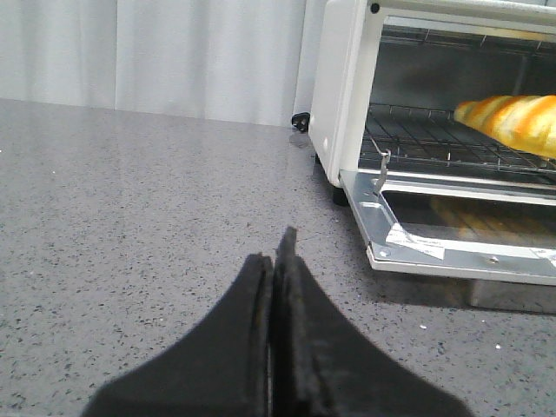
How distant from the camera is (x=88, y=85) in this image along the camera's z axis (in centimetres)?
73.6

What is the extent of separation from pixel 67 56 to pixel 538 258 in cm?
72.9

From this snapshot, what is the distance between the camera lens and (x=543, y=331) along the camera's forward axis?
275 millimetres

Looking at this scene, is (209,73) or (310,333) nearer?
(310,333)

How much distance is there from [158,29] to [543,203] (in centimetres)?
60.7

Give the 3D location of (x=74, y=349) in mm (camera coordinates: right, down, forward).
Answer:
(-105, 82, 220)

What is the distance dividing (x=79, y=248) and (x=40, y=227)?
0.05 m

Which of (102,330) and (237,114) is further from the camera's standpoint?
(237,114)

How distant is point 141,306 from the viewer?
0.26m

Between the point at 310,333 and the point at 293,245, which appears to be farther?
the point at 293,245

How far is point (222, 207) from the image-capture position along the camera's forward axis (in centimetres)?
40.8

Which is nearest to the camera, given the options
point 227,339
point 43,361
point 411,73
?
point 227,339

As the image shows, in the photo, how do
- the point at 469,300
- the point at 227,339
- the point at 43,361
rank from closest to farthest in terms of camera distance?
the point at 227,339 → the point at 43,361 → the point at 469,300

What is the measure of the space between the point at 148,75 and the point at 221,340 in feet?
2.39

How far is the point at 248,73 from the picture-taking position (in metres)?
0.74

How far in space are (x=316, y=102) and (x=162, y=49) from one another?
312mm

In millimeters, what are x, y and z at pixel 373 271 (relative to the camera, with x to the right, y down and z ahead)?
(72, 62, 322)

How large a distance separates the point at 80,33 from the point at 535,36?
651 millimetres

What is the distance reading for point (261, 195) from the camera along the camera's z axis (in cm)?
44.9

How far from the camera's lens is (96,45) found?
0.71 m

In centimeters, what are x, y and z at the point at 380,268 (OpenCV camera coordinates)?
(6.5, 5.1, 27.2)

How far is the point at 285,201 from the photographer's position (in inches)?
17.21

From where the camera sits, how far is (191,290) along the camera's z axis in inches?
10.90
